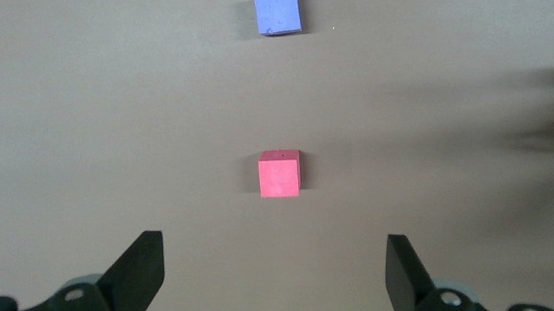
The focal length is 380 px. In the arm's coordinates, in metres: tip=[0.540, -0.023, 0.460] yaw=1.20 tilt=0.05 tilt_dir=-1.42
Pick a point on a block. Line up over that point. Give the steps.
Block: pixel (279, 166)
Where the gripper would land: (305, 118)
Offset right in the picture: about -0.039 m
Offset up in the picture: about -0.066 m
Picture right, in the arm's axes = (cos(yaw), sin(yaw)) = (cos(1.20), sin(1.20)) = (0.362, 0.932)
Picture up, in the arm's axes = (-sin(yaw), cos(yaw)) = (-0.932, 0.362)
Move = offset right * picture right + offset up * picture up = -0.039 * (0.362, 0.932) + (-0.066) * (-0.932, 0.362) = (0.047, -0.060) m
New position = tip + move = (0.540, -0.023) + (0.047, -0.060) = (0.587, -0.083) m
Length of the move = sqrt(0.047^2 + (-0.060)^2) = 0.076 m
Lined up before the move (within 0.02 m)? 0.076 >= 0.02, so no
